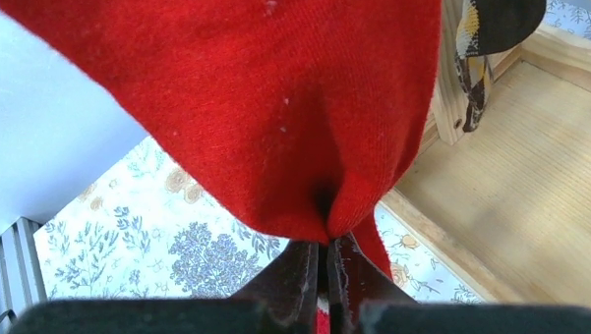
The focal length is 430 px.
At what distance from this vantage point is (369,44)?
0.268ft

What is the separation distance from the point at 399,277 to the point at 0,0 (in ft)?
1.21

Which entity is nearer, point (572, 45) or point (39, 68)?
point (572, 45)

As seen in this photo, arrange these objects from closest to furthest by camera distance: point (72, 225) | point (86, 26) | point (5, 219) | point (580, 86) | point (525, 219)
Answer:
point (86, 26), point (525, 219), point (580, 86), point (72, 225), point (5, 219)

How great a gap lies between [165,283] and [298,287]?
0.45 meters

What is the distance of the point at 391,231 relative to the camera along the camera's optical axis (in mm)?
409

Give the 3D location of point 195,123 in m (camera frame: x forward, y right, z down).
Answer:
(0.085, -0.019, -0.008)

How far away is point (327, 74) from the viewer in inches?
3.21

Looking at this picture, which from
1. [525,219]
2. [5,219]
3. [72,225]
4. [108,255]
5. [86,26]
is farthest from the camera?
[5,219]

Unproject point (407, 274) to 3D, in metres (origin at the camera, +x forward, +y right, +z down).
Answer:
(0.382, 0.103, 0.099)

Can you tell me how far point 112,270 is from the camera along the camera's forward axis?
541mm

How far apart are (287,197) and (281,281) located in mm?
19

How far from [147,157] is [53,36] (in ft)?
1.90

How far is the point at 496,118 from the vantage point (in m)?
0.42

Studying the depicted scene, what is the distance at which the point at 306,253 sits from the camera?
10.4 cm

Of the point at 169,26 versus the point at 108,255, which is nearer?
the point at 169,26

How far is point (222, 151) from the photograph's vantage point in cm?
8.7

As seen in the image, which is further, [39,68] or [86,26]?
[39,68]

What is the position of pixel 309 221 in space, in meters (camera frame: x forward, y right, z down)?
(0.104, 0.004, 0.013)

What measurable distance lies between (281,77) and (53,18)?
38 mm

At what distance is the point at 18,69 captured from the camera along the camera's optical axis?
1.849ft

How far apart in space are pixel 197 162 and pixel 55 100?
611mm

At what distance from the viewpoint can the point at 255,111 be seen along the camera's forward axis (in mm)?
82
